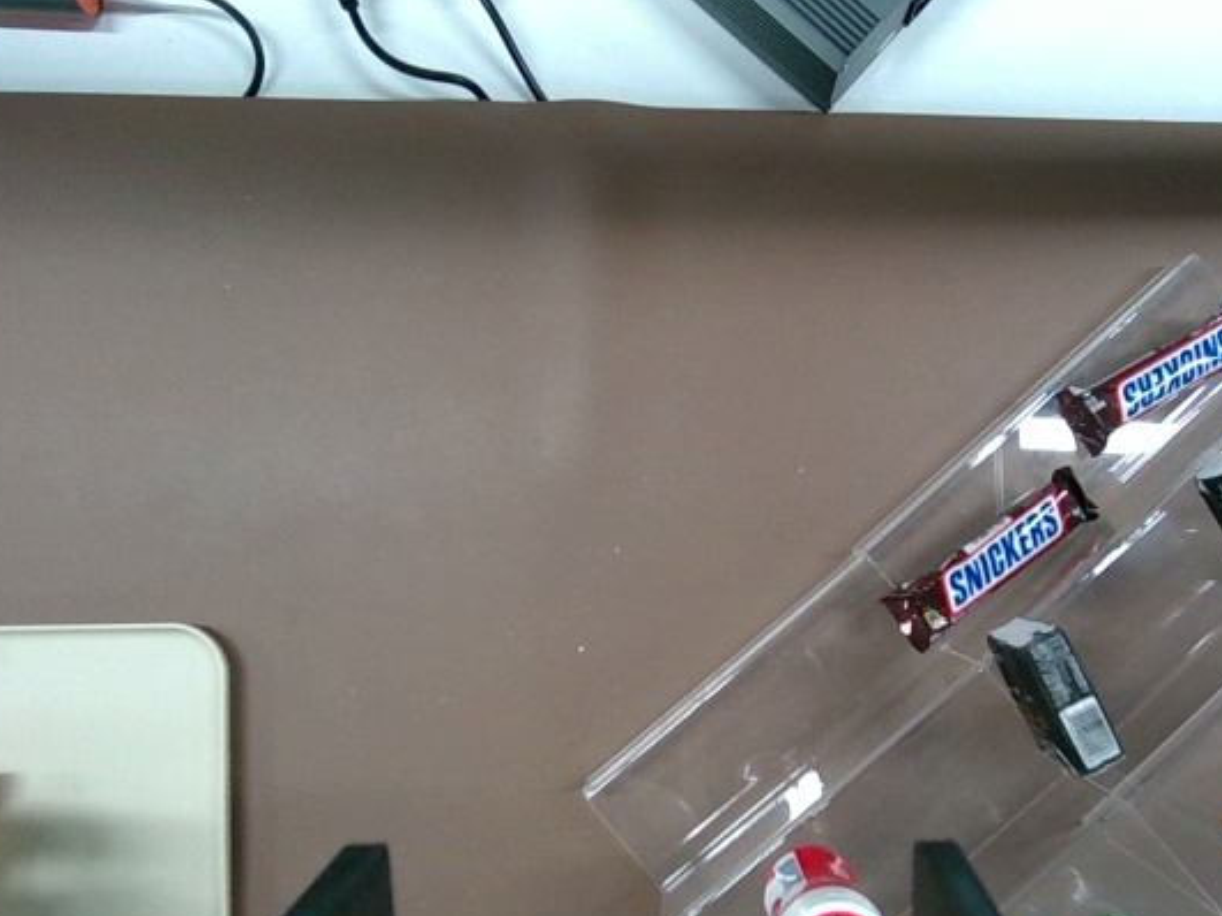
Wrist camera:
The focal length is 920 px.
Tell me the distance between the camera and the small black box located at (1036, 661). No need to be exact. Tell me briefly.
The depth is 44 centimeters.
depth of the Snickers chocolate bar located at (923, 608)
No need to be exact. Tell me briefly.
Close to 52 centimeters.
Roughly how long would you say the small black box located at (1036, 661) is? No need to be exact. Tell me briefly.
Probably 8 centimeters.
